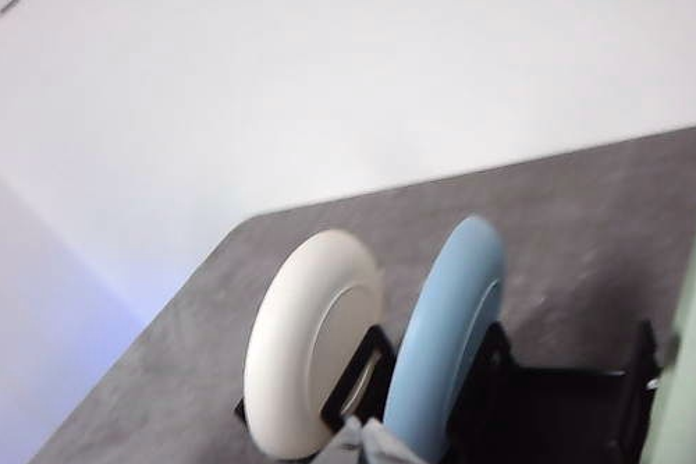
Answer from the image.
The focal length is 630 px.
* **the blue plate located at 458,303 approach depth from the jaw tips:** 23.7 cm.
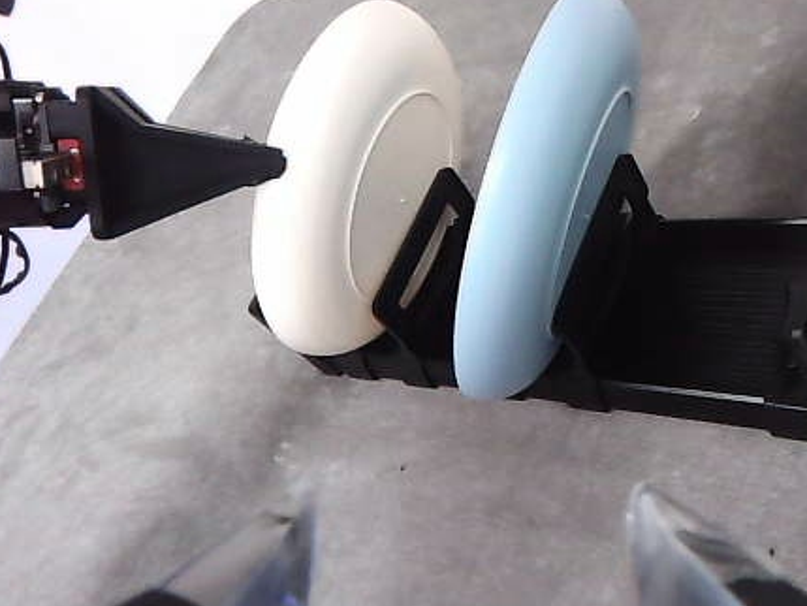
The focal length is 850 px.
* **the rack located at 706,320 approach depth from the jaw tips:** 30.0 cm.
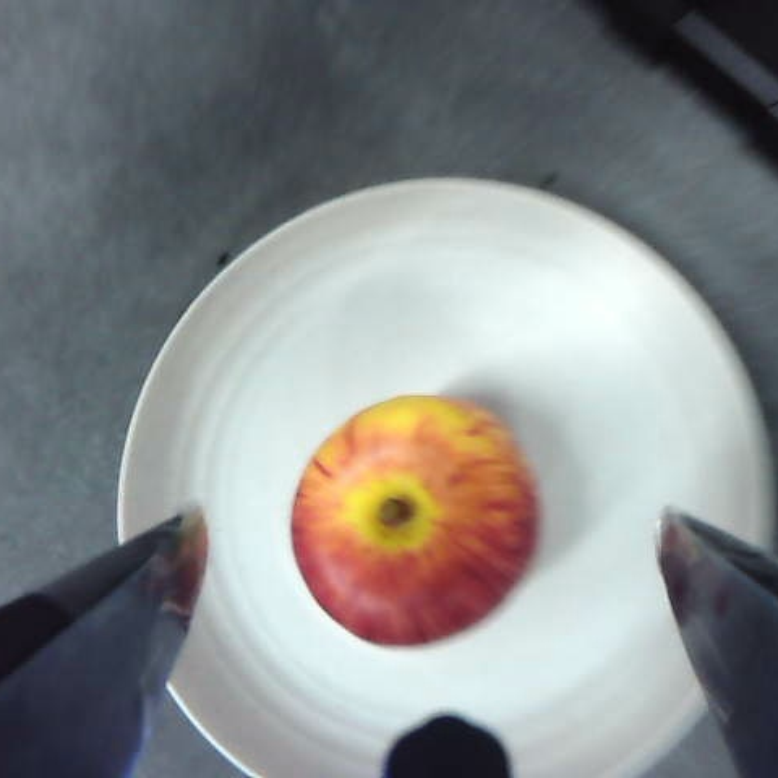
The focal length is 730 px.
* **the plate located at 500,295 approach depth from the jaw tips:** 12.8 cm.
